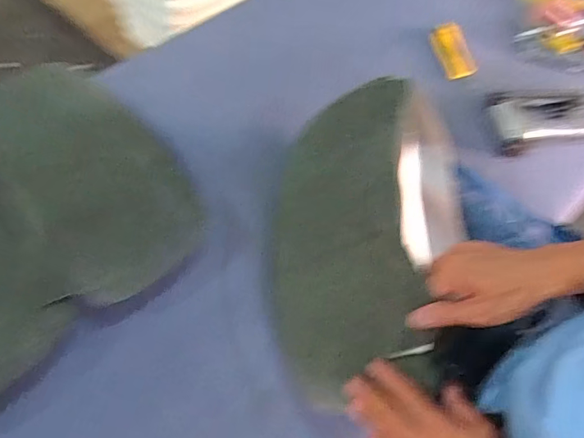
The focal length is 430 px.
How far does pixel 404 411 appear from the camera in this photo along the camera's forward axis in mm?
409

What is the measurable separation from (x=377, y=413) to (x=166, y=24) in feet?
4.693

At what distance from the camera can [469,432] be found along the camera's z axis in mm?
387

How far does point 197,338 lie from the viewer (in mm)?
566

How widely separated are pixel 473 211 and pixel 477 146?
25.1 centimetres

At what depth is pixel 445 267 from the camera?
0.402 m

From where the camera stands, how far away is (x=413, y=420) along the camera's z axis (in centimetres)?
40.3

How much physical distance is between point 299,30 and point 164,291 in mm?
635

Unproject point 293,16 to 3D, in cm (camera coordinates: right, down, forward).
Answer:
(0.4, -42.4, 89.3)

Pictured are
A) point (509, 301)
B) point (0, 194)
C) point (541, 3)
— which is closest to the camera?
point (509, 301)

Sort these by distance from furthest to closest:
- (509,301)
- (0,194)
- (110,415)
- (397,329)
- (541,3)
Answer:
(541,3), (0,194), (110,415), (397,329), (509,301)

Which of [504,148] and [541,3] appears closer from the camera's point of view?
[504,148]

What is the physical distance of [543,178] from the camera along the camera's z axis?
781mm

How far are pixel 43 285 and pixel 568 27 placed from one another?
105.8cm

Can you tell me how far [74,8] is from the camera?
1.698 meters

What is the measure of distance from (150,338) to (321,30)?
0.720 m

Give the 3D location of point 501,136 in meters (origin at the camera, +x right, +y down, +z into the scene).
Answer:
(0.358, -0.141, 0.727)

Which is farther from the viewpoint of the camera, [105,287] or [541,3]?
[541,3]

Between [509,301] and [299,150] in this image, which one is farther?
[299,150]

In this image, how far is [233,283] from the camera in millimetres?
591

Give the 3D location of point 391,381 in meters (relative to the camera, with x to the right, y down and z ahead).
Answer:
(0.099, 0.162, 0.424)

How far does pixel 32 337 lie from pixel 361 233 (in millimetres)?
423

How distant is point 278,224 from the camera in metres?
0.622
